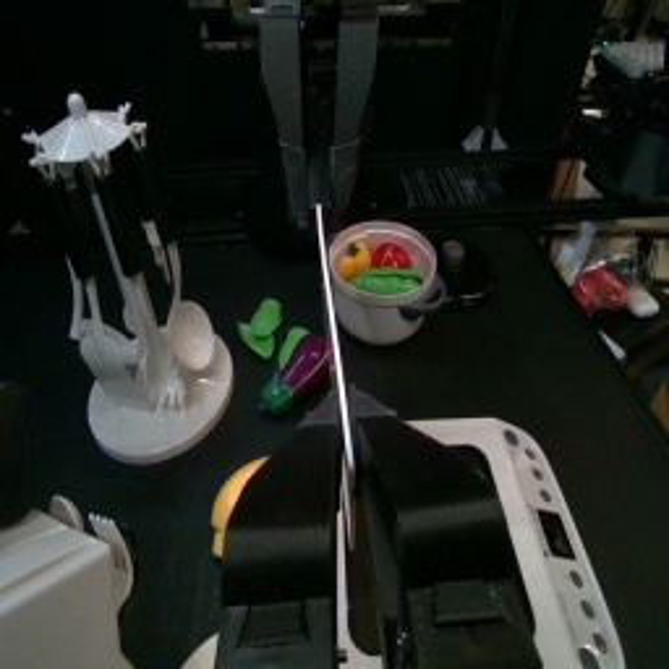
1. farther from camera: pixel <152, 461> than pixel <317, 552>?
yes
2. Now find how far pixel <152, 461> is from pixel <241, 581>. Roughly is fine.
About 0.37 metres apart.
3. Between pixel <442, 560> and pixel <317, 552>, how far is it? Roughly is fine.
Roughly 0.02 metres in a straight line.
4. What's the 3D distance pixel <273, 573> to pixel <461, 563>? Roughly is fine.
Looks like 0.03 metres.
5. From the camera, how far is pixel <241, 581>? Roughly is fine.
Estimated at 0.07 metres.
